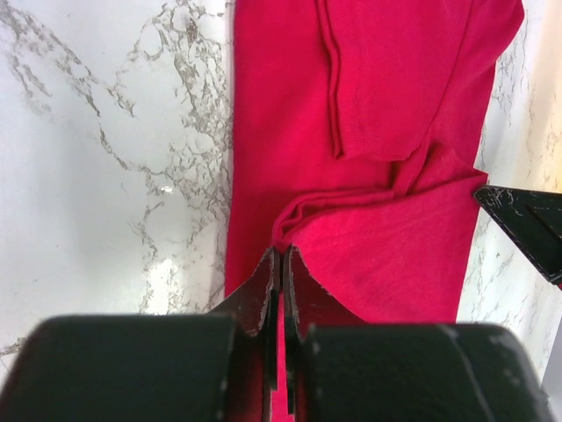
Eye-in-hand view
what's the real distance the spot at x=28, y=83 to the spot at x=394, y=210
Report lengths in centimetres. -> 19.5 cm
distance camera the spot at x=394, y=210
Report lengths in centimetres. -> 22.2 cm
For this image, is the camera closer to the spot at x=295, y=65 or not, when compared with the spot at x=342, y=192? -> yep
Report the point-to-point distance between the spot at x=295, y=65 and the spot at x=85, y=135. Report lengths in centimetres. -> 9.8 cm
